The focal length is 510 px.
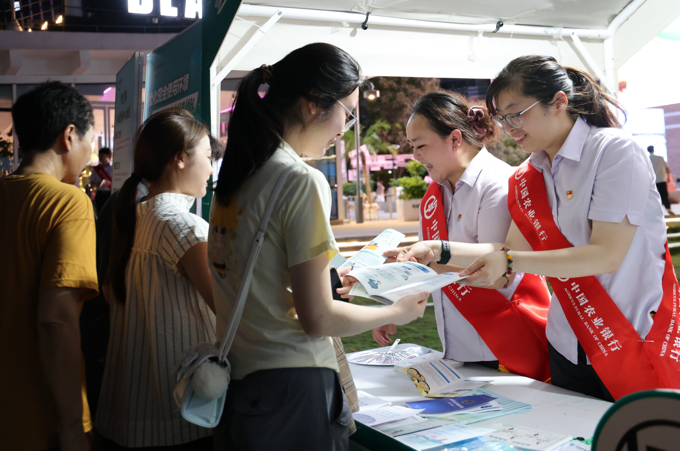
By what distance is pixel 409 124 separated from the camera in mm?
2016

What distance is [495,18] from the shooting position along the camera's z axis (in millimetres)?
3477

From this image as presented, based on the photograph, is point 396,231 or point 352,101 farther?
point 396,231

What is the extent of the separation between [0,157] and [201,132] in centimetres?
1045

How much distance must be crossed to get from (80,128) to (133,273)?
47cm

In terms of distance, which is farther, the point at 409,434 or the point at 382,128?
the point at 382,128

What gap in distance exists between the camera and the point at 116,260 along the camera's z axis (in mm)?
1416

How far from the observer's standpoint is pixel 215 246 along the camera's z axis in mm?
1013

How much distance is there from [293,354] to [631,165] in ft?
3.28

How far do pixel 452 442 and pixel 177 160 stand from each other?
3.42 feet

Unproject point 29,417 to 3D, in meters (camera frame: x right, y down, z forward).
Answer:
(-0.76, 0.47, 1.26)

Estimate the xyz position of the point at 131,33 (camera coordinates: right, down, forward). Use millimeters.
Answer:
(-4276, -3954, 10539)

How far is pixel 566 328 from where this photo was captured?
4.93 ft

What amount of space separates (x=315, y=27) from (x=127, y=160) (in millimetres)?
1563

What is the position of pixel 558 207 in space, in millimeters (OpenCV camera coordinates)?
(653, -55, 1534)

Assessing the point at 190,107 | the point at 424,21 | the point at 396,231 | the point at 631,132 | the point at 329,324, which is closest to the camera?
the point at 329,324

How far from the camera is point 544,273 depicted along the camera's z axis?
1.41 meters

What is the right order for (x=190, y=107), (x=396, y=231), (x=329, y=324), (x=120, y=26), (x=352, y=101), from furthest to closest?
(x=120, y=26)
(x=190, y=107)
(x=396, y=231)
(x=352, y=101)
(x=329, y=324)

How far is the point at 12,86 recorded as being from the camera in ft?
32.7

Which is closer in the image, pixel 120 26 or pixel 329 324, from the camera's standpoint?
pixel 329 324

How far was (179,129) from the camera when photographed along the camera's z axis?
58.8 inches

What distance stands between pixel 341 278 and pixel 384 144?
2104cm

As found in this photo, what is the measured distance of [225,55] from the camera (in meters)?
3.00
